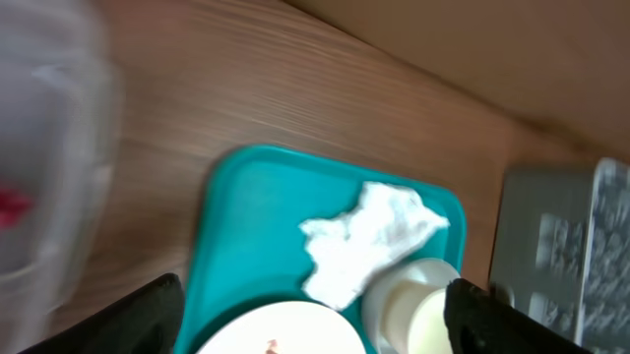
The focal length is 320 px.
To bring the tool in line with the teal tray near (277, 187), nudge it left.
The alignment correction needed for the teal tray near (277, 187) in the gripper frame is 37 mm to the left and 69 mm down.
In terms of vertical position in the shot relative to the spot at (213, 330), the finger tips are further up.
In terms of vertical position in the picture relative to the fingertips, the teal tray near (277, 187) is further up.
